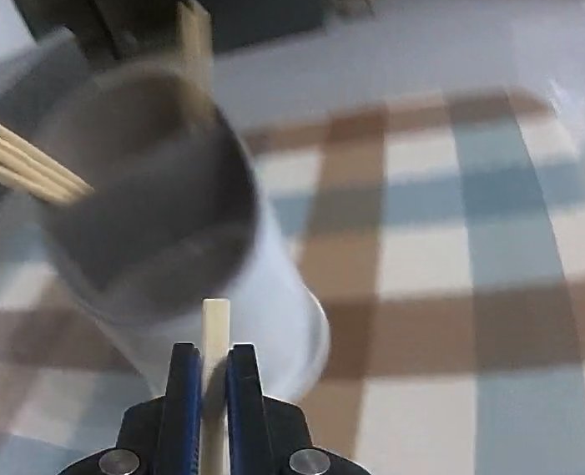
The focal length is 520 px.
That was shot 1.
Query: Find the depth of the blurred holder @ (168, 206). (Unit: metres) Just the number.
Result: 0.263
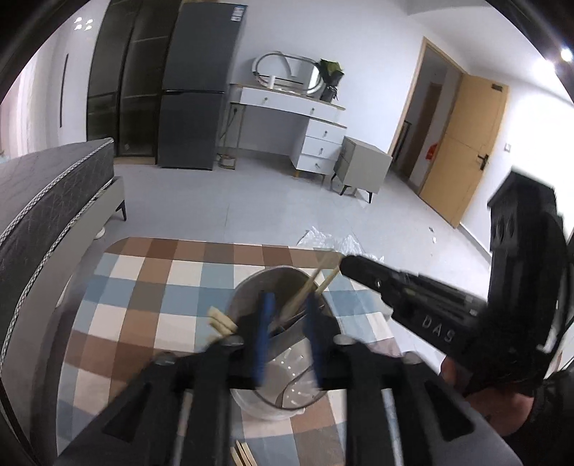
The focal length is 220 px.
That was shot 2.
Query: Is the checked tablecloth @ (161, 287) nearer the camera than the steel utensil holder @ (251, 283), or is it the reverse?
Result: steel utensil holder
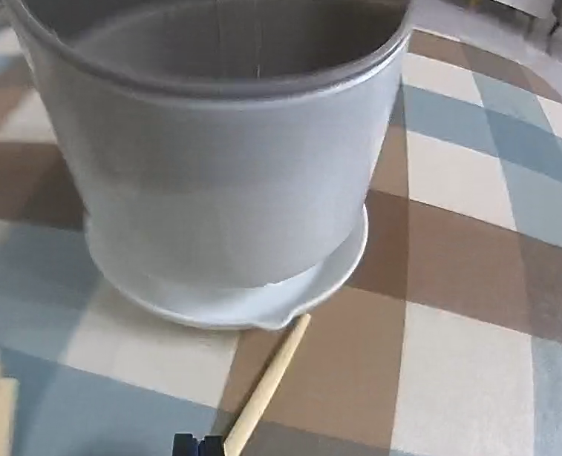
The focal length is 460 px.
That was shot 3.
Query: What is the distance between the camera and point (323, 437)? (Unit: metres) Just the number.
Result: 0.144
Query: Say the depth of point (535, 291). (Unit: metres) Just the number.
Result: 0.199
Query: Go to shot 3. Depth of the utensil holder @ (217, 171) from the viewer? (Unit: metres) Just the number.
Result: 0.107
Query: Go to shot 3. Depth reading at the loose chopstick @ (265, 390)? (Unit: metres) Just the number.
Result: 0.154
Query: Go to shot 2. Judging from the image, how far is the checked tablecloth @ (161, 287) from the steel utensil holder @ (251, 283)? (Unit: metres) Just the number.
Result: 0.257
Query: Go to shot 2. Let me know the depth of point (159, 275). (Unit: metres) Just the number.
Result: 0.365
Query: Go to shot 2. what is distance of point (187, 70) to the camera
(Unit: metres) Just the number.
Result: 1.051
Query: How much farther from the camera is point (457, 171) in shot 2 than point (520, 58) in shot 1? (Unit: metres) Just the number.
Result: 0.746
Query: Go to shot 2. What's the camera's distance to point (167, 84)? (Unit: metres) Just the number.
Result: 1.081
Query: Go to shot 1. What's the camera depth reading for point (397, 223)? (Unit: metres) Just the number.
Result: 0.384
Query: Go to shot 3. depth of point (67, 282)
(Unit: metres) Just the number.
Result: 0.178
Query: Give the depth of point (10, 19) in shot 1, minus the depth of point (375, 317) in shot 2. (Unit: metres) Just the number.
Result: 1.573
